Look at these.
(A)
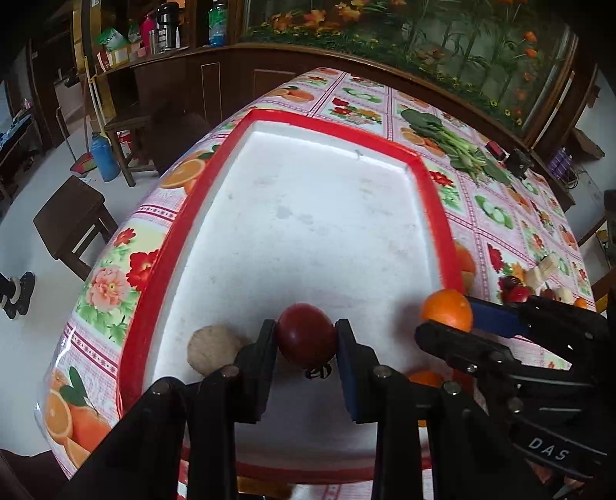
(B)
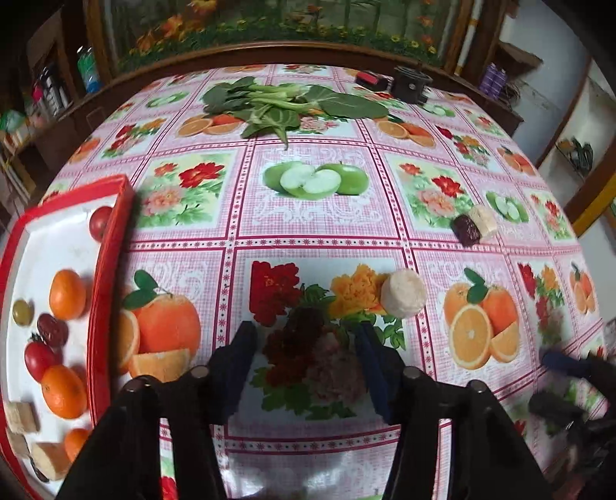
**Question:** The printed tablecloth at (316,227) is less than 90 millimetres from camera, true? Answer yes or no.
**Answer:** no

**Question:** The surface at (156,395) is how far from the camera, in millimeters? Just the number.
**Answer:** 63

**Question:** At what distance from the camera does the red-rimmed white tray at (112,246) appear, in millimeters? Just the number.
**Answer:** 117

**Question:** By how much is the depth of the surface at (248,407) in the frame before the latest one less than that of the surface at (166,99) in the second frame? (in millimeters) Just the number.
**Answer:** 213

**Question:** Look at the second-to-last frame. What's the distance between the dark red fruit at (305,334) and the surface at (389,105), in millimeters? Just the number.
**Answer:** 485

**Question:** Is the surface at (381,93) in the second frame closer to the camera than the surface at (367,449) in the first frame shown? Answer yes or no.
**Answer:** no

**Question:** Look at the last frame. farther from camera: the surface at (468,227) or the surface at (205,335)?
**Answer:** surface at (468,227)

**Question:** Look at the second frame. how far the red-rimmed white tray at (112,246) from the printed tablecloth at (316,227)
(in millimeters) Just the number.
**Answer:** 141

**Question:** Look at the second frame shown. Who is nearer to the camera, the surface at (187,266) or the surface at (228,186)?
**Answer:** surface at (187,266)

